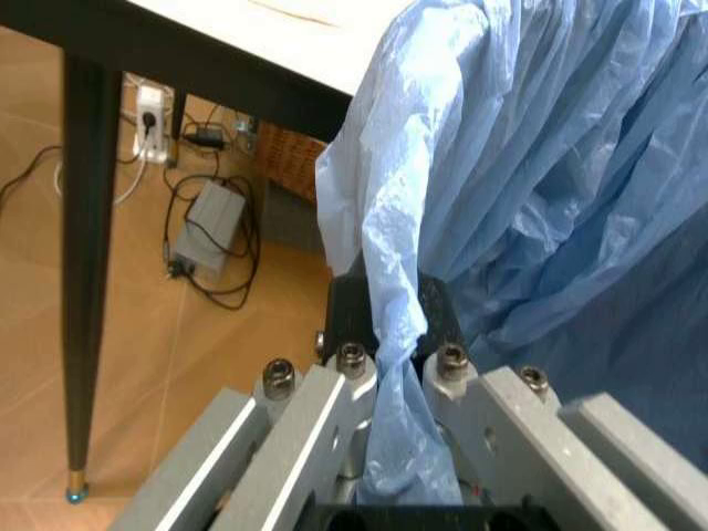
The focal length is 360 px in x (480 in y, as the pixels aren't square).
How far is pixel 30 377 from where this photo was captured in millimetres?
761

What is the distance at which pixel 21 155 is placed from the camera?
99.8cm

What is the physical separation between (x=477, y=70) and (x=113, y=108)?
342mm

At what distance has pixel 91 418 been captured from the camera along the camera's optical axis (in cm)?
58.3

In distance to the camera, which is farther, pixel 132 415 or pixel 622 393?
pixel 132 415

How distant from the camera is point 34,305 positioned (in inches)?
32.67

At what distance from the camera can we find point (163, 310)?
942mm

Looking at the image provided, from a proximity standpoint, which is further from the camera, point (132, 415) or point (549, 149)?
point (132, 415)

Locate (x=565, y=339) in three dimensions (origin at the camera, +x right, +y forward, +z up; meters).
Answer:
(0.127, 0.211, -0.030)

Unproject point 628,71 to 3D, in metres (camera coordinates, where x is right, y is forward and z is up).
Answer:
(0.114, 0.146, 0.061)

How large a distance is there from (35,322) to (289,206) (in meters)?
0.668

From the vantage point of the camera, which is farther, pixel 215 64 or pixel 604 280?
pixel 215 64

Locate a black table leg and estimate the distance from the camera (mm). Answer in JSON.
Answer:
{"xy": [86, 277], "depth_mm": 420}

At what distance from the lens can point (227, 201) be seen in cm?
114.5

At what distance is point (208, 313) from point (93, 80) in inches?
28.60

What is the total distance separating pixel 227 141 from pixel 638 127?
4.438ft

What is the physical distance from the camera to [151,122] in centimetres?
109.5

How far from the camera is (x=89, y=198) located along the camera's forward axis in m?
0.368
